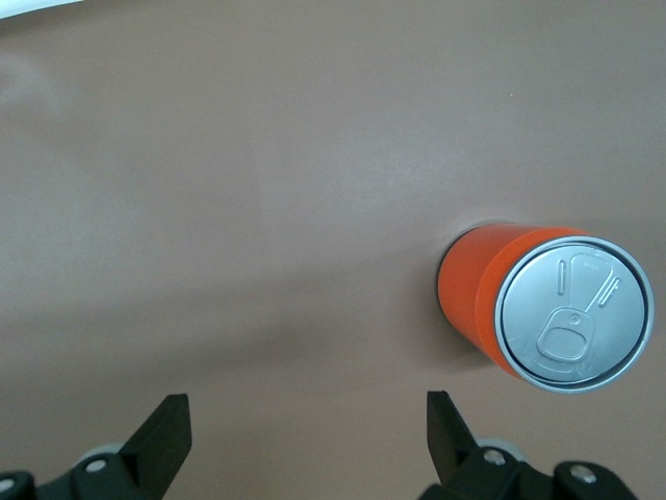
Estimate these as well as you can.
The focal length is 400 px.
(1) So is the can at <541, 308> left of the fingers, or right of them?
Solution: Right, judging by the image.
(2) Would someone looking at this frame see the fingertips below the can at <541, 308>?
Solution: Yes.
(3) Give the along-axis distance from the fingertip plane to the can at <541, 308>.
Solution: About 0.245 metres.
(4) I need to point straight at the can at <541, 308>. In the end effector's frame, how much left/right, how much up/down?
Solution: The gripper should go 0.225 metres to the right and 0.028 metres down.
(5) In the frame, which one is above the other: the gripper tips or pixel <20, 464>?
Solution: The gripper tips appear above pixel <20, 464> in the frame.
